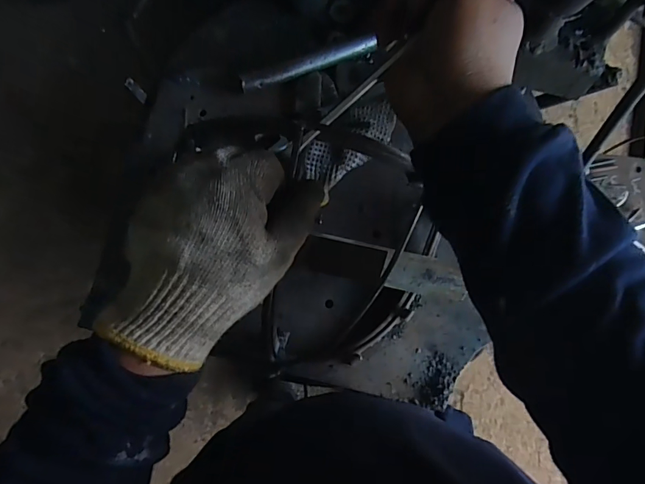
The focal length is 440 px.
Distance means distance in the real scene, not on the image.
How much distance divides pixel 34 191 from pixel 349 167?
131.3cm

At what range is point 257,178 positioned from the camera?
256 mm

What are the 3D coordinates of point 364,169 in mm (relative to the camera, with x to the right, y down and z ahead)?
(40, -68, 414)

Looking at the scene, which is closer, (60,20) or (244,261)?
(244,261)

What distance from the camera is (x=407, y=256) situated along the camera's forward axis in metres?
0.363

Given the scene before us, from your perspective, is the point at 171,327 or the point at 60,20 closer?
the point at 171,327

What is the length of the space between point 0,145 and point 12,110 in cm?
11.1

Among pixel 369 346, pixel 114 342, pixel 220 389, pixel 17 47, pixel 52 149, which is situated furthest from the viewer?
pixel 17 47

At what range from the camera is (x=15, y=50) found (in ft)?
4.991

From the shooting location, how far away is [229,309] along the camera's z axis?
0.809ft

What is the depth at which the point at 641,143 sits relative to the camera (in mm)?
1231

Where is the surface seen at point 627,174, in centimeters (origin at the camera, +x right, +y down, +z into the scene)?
(50.7, -11.1, 72.7)

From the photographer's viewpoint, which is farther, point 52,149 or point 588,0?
point 52,149

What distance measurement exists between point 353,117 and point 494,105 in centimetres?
19.7

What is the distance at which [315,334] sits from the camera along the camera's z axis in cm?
40.0

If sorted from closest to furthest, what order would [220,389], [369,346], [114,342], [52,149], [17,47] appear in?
[114,342] < [369,346] < [220,389] < [52,149] < [17,47]

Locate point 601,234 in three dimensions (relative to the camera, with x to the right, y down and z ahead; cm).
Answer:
(13.8, -0.4, 21.6)

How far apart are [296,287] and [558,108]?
118.5 centimetres

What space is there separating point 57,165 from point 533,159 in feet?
4.882

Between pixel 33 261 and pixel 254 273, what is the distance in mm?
1446

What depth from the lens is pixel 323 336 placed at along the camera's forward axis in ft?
1.309

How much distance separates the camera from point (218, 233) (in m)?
0.238

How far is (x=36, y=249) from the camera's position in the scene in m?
1.379
